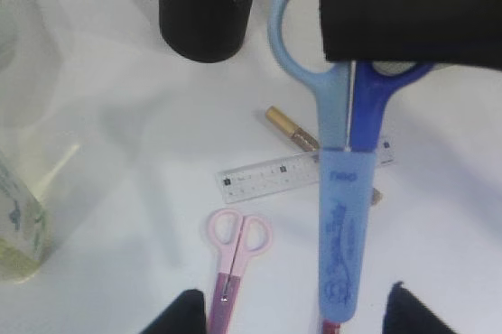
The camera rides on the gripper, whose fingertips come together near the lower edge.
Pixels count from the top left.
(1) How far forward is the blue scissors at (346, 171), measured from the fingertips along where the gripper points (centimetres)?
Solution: 4.4 centimetres
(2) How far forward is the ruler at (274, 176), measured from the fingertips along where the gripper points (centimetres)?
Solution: 26.0 centimetres
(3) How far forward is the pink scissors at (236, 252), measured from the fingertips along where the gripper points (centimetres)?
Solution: 21.2 centimetres
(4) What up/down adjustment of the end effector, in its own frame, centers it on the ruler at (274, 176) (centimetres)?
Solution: 4.3 centimetres down
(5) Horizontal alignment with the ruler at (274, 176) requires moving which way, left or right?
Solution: left
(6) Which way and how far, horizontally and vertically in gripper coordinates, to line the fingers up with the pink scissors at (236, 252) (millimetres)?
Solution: 44 millimetres left, 91 millimetres down
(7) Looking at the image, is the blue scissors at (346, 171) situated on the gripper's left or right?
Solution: right
